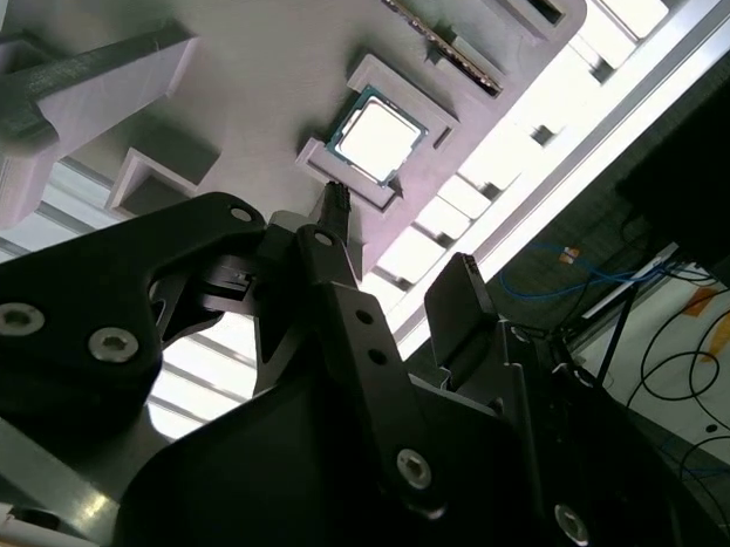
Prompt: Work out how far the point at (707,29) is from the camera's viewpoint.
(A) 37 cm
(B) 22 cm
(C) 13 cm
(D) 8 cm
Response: (B)

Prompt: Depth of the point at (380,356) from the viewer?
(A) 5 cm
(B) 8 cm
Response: (B)

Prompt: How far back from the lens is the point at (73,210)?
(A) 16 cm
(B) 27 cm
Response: (B)

